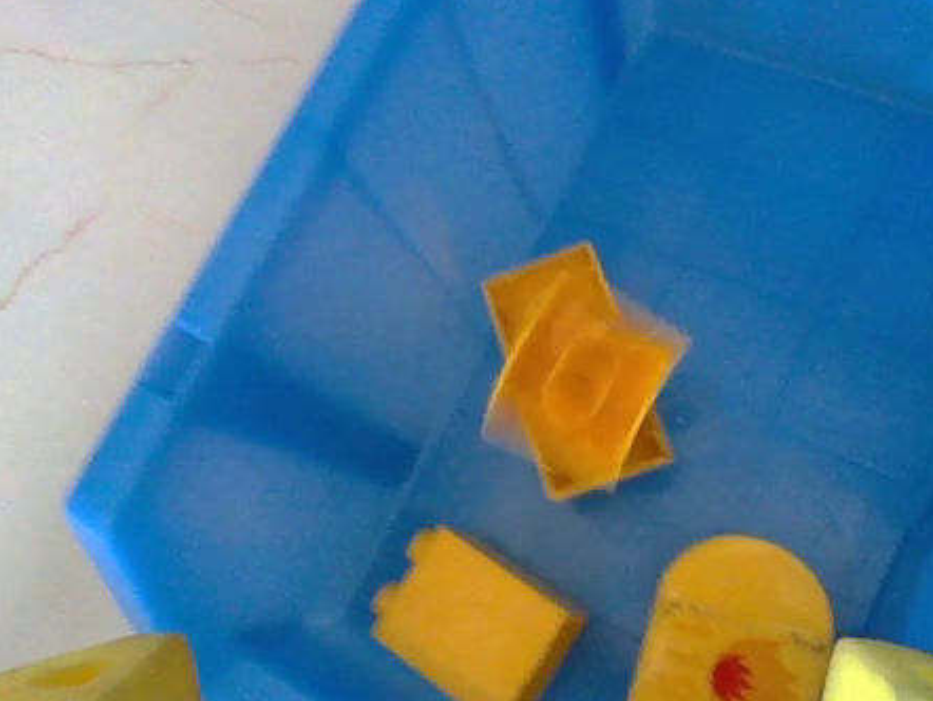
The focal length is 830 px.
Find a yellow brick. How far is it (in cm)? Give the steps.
Pixel: (465, 617)
Edge pixels: (433, 681), (510, 568)
Span in pixels = sqrt((510 - 433)^2 + (681 - 568)^2) = 137 px
Real span: about 3.2 cm
Depth = focal length * real span / span in pixels = 830 * 3.2 / 137 = 19.4 cm
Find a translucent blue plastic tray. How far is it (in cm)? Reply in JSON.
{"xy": [853, 117], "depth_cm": 23.6}
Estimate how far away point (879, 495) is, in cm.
21.0
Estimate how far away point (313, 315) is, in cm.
16.6
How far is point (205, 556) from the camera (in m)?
0.17
